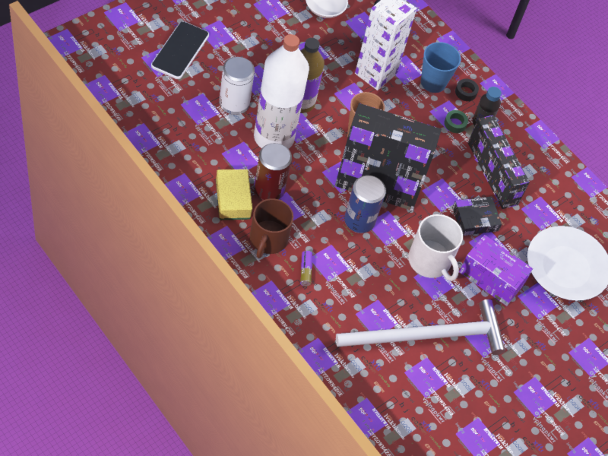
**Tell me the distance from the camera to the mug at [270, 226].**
8.1 ft

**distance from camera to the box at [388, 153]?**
7.9 ft

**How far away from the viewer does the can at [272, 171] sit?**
7.9 ft

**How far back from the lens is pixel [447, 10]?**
13.1 ft

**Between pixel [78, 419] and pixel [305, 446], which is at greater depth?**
pixel [78, 419]

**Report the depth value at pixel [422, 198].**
8.4 ft

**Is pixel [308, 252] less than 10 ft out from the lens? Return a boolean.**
true

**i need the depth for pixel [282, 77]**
7.8 ft

